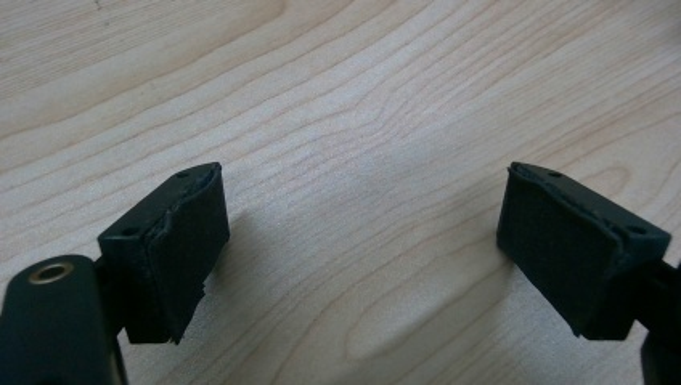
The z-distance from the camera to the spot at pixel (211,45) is 13.0 cm.
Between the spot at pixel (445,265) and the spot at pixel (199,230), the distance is 6.5 cm.
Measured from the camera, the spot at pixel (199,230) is 7.7 cm away.
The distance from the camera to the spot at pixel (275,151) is 11.2 cm.
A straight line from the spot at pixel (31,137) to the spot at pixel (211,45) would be 6.6 cm long.
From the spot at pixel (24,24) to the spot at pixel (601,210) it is 19.4 cm.
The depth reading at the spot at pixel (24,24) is 13.2 cm.
